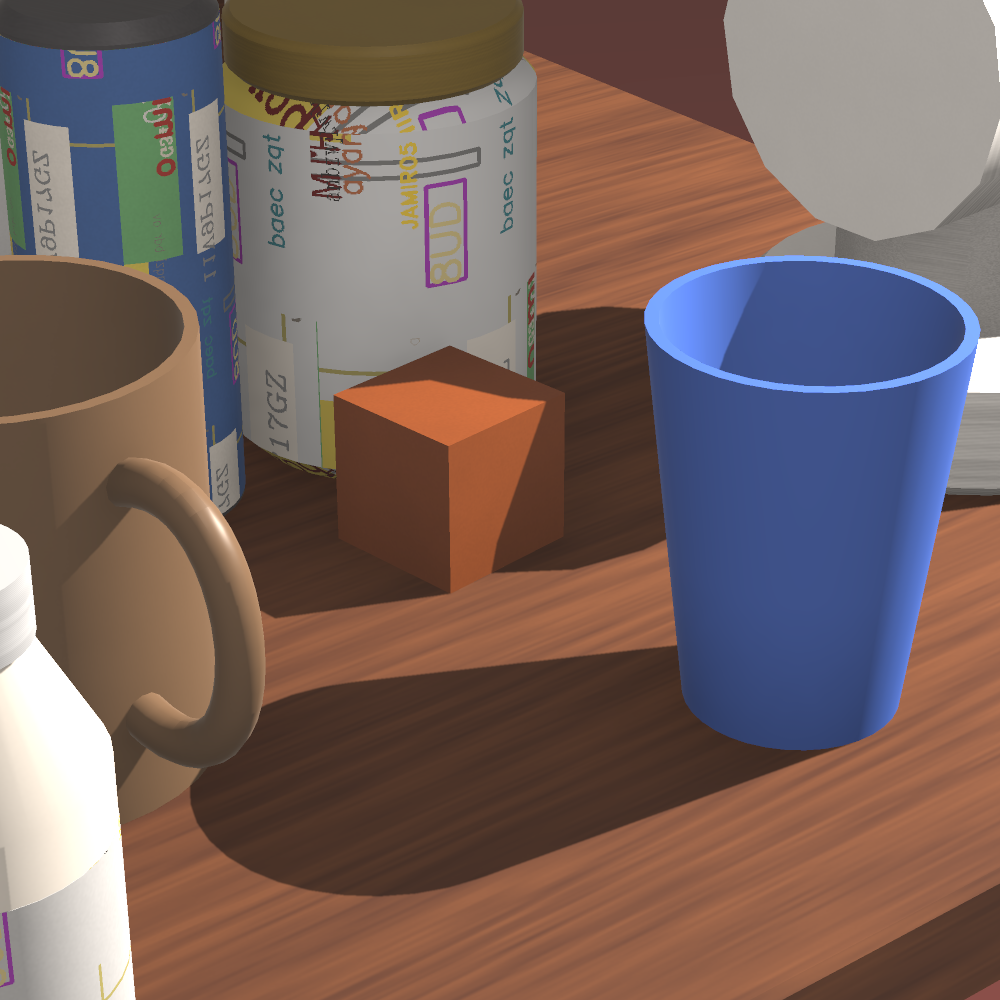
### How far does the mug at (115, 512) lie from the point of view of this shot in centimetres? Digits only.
51.8

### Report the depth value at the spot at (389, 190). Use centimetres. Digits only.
64.1

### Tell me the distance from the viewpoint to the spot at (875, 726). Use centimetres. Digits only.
57.8

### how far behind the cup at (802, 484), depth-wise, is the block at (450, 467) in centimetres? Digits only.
8.4

